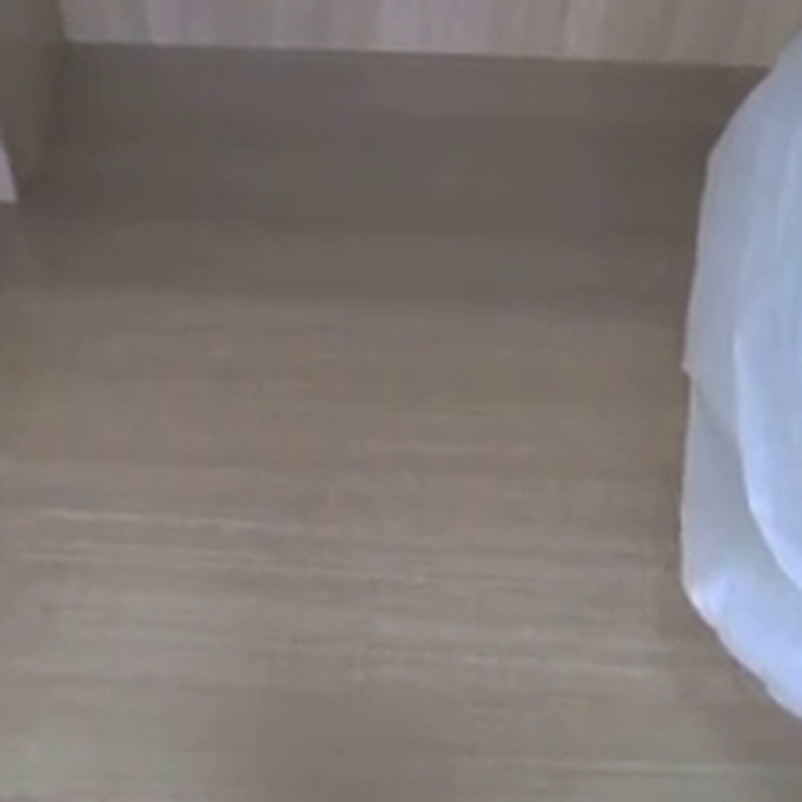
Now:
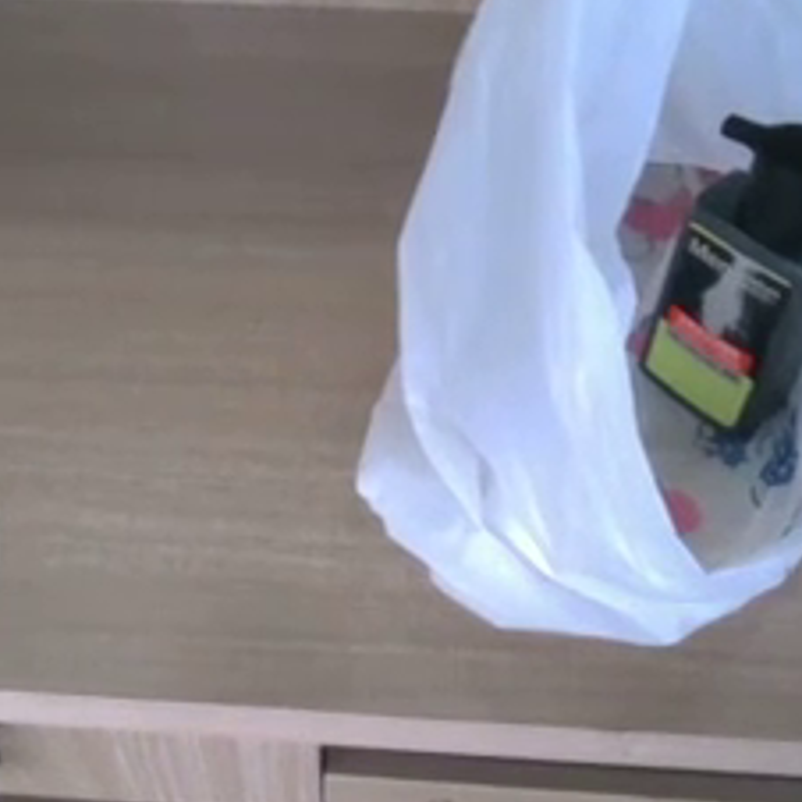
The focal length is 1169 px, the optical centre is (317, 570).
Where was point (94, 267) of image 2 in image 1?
[339, 345]
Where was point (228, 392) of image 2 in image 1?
[508, 483]
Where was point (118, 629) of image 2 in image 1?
[444, 755]
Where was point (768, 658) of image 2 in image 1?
out of view
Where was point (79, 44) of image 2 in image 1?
[278, 97]
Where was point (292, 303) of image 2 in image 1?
[556, 383]
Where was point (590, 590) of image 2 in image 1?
out of view
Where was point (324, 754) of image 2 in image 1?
out of view
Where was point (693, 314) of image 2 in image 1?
out of view
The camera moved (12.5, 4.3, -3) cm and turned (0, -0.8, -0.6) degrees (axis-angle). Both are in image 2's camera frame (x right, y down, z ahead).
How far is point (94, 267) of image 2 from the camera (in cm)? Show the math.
Same point in image 1: (339, 345)
Lens distortion: small
Without the rotation = (339, 345) rotated by (0, 0.8, 0.6) degrees = (358, 345)
Disparity in x = 358 - 94 = 264 px
Pixels from centre = 358 - 317 = 41 px
Depth = (focal length * move right - pixels from centre * move ahead) / disparity = (1169 * 12.5 - 41 * (-3)) / 264 = (14612.5 - (-123)) / 264 = 14735.5 / 264 = 55.8 cm
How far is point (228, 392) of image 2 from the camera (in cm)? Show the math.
Same point in image 1: (508, 483)
Lens distortion: small
Without the rotation = (508, 483) rotated by (0, 0.8, 0.6) degrees = (526, 485)
Disparity in x = 526 - 228 = 298 px
Pixels from centre = 526 - 317 = 209 px
Depth = (focal length * move right - pixels from centre * move ahead) / disparity = (1169 * 12.5 - 209 * (-3)) / 298 = (14612.5 - (-627)) / 298 = 15239.5 / 298 = 51.1 cm
